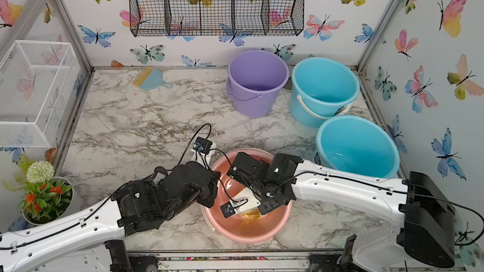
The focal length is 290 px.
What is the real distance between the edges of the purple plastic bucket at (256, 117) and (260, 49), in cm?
25.7
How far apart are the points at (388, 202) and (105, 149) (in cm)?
84.2
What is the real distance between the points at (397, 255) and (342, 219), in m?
0.33
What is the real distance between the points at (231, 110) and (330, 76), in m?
0.37
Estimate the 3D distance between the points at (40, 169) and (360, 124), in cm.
90.4
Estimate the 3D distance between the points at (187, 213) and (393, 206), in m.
0.57
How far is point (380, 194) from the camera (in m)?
0.46
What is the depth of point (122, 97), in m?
1.14
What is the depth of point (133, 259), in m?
0.77
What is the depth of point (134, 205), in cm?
50.3
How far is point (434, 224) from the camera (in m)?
0.42
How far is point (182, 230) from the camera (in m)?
0.83
